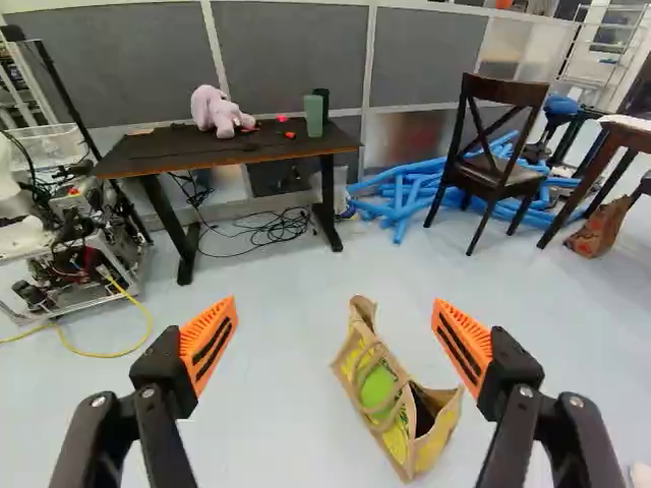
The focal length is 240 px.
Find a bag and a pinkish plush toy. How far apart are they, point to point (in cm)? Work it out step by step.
Bag: pixel (412, 419), depth ≈ 59.3 cm
Pinkish plush toy: pixel (214, 111), depth ≈ 115.6 cm
Difference across the image ≈ 133.3 cm
Depth difference = 115.6 - 59.3 = 56.3 cm
Distance = √(difference across the image² + depth difference²) = √(133.3² + 56.3²) = 144.7 cm
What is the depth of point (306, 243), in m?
1.61
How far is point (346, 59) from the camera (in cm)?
137.0
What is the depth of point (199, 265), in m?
1.43
